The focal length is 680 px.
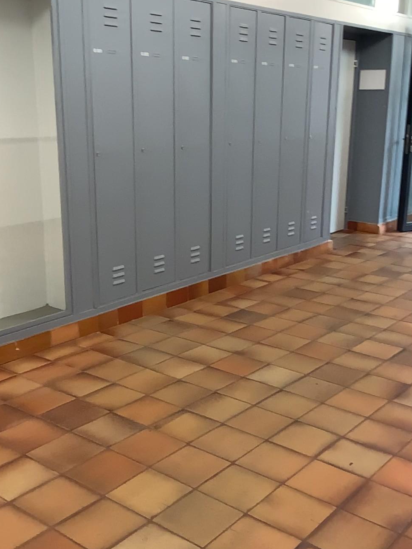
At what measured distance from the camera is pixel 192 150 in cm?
499

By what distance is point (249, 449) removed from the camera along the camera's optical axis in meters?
2.98

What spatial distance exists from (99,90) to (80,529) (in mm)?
2709

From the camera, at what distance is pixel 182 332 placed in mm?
4409

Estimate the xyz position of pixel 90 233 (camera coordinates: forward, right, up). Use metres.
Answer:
(4.29, -0.73, 0.26)

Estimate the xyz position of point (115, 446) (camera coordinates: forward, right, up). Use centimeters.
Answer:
(299, -40, -76)

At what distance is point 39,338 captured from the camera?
4184 mm

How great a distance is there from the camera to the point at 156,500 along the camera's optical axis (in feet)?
8.53

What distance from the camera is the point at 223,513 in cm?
252

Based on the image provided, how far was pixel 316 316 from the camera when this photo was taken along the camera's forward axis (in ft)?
15.6

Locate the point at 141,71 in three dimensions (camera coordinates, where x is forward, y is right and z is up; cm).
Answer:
(448, -43, 135)

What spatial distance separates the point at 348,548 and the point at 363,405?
117 centimetres

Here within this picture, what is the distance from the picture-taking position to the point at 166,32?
4.58 m

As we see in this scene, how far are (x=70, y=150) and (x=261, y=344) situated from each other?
5.47 feet

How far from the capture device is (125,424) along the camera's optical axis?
320cm
